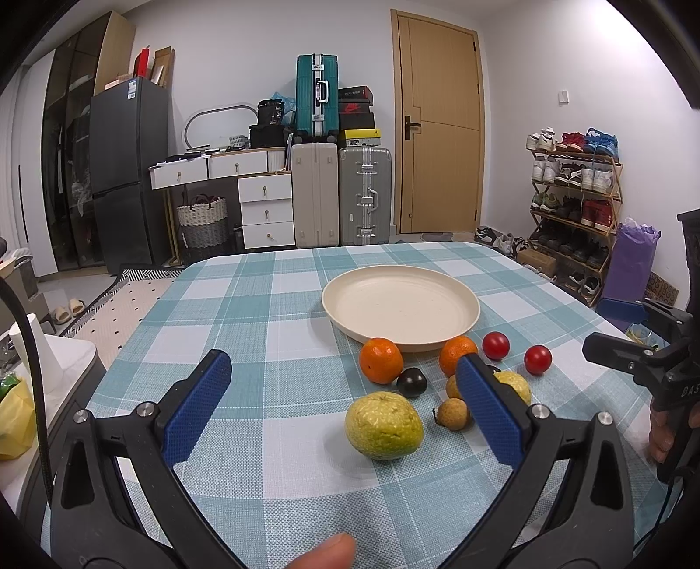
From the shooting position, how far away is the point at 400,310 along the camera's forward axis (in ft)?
1.122

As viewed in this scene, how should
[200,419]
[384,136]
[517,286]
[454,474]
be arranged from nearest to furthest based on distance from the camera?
[200,419]
[454,474]
[517,286]
[384,136]

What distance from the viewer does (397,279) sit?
1.354 feet

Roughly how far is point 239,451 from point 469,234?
8.734 ft

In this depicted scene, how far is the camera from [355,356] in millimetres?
269

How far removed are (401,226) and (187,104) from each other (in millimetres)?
2176

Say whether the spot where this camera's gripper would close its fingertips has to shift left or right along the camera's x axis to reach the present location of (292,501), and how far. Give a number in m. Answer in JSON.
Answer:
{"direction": "left", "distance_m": 0.033}

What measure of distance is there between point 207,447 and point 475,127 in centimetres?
284.1

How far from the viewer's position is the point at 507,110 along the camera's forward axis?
175.7 centimetres

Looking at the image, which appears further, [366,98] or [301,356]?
[366,98]

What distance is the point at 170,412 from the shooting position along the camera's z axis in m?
0.060

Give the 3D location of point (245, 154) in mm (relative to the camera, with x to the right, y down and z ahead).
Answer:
(-611, -748, 1492)

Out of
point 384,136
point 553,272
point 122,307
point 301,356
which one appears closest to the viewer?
point 301,356

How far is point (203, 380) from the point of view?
79 mm

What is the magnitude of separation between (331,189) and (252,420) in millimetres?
1629

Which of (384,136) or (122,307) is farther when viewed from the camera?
(384,136)

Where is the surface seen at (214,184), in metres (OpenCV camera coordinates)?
(-0.997, -0.695, 1.848)

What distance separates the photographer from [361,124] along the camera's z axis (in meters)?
1.650

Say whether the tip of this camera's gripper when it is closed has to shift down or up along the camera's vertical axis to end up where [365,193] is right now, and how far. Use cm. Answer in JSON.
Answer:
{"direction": "up", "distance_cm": 55.9}

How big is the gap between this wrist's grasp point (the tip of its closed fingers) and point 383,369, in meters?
0.101

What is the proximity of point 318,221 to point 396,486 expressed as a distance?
5.571ft

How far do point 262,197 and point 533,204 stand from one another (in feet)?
5.948

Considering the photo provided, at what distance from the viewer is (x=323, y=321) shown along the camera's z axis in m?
0.329

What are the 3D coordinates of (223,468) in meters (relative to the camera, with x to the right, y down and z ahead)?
(-0.086, 0.140, 0.142)

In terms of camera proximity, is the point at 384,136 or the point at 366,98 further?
the point at 384,136

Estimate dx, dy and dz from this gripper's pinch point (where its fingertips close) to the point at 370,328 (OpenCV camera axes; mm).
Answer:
(33, 28, 177)

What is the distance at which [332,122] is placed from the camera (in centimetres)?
155.8
